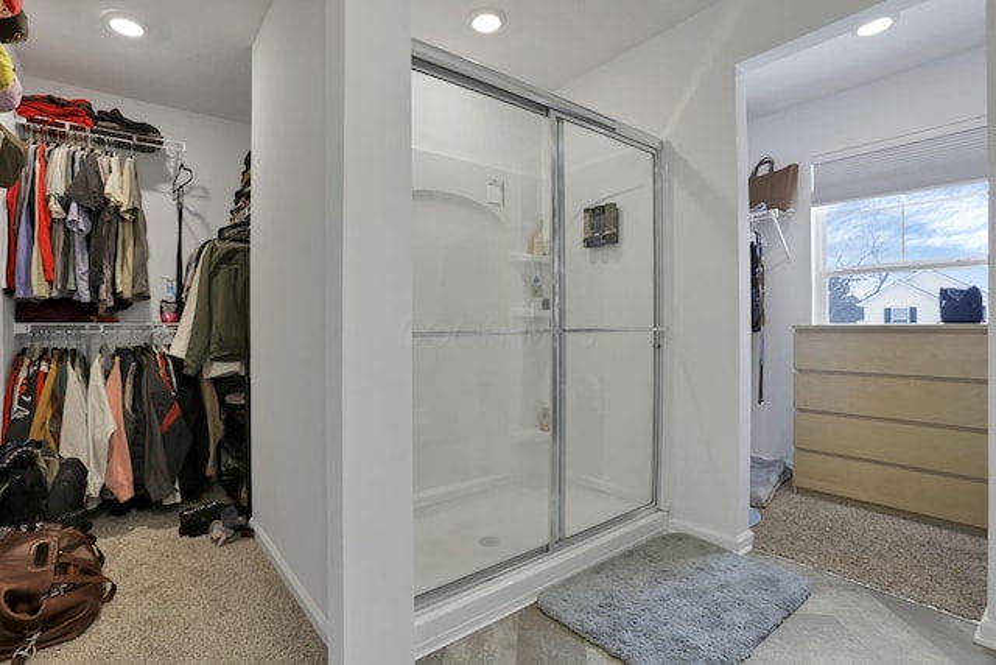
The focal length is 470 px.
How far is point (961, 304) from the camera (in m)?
2.479
